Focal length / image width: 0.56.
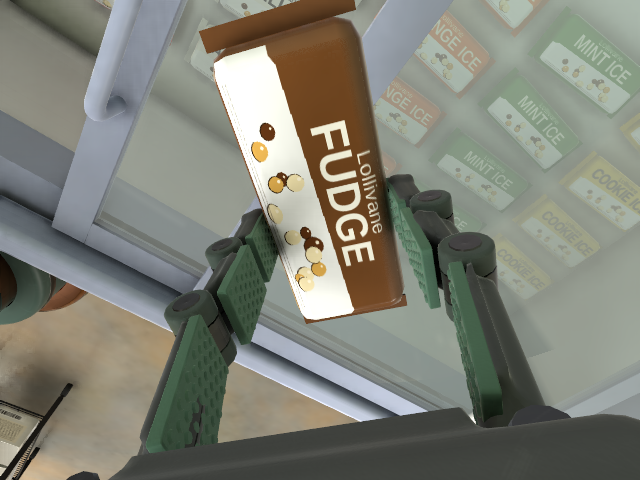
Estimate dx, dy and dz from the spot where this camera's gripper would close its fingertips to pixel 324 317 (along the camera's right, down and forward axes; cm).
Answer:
(-0.2, 4.6, 3.3)

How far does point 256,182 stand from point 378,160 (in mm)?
54

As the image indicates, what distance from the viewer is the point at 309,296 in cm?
19.3

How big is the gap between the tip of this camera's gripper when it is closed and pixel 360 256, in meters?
0.021

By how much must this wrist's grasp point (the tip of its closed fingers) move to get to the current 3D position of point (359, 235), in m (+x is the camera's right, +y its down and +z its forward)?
(0.014, 0.001, 0.003)

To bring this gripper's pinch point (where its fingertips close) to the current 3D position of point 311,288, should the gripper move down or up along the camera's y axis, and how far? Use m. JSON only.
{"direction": "down", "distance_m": 0.028}

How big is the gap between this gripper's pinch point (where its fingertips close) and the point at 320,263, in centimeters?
2.0

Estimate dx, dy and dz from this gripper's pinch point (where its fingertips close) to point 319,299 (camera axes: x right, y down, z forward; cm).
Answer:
(-0.5, 3.5, 2.3)

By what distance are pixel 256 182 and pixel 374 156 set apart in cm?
5.2

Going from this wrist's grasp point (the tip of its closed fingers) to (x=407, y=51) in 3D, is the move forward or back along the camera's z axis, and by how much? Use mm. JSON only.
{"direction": "forward", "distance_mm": 53}

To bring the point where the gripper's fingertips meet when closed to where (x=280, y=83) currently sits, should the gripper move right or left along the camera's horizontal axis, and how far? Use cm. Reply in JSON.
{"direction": "left", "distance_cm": 1.9}

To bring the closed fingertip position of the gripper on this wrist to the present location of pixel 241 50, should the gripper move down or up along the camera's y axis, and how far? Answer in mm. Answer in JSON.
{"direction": "up", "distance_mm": 67}

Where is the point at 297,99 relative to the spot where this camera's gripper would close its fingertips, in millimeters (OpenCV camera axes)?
(-13, -51, -27)

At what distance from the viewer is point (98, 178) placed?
301 millimetres

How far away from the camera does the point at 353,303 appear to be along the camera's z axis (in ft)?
0.639

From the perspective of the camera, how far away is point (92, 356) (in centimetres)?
160.8

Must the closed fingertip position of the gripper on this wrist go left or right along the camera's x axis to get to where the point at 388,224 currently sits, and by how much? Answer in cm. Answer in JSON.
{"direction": "right", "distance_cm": 2.8}

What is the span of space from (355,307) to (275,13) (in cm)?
13.9

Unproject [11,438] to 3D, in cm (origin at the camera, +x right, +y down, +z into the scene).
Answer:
(-125.3, 80.6, 150.1)

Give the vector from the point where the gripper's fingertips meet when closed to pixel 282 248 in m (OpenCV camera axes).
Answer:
(-0.023, 0.008, 0.009)
